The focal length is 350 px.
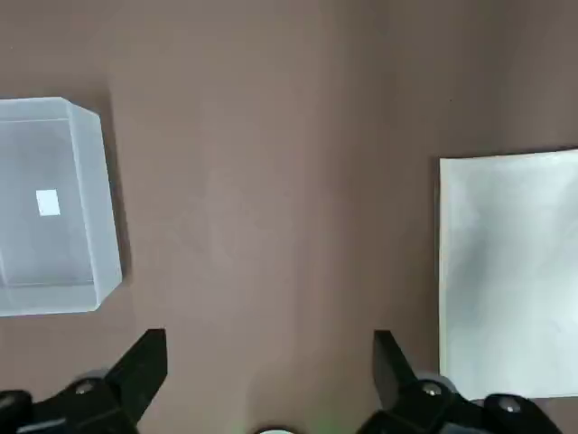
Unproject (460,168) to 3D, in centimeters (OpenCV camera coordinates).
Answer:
(29.5, -9.3, 60.7)

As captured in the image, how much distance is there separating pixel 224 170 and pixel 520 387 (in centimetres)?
70.8

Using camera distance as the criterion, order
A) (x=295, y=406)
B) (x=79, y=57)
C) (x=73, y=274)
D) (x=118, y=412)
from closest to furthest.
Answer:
(x=118, y=412) < (x=79, y=57) < (x=73, y=274) < (x=295, y=406)

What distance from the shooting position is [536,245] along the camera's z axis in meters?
0.632

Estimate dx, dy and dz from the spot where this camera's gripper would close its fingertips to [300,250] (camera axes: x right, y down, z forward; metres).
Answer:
(0.026, 0.000, 0.478)

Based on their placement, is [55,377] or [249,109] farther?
[55,377]

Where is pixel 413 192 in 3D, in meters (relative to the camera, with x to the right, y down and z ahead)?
(0.216, -0.053, 0.617)

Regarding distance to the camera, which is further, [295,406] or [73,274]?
[295,406]

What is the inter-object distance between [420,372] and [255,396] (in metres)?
0.327

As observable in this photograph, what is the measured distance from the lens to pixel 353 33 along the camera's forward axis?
0.569 m

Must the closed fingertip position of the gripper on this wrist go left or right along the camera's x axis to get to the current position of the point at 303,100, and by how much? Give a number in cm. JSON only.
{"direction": "right", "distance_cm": 3.1}

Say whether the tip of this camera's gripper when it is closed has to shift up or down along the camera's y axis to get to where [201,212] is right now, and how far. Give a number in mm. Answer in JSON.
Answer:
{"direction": "up", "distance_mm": 68}

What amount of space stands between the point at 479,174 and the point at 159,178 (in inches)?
21.95

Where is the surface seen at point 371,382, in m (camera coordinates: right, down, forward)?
(0.159, 0.315, 0.683)

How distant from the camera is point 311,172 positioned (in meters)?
0.609

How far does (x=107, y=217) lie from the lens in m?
0.597

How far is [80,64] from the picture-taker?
57.4cm

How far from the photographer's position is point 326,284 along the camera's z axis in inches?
25.43

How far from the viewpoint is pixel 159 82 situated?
580mm

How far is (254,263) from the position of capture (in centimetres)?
63.7

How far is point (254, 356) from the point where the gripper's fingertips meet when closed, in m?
0.558

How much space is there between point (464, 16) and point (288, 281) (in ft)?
1.754

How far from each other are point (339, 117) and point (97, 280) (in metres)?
0.472

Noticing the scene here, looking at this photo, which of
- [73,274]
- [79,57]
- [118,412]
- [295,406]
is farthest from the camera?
[295,406]

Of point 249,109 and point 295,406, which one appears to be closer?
point 249,109

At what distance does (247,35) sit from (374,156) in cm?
29.1

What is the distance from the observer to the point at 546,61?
1.901 ft
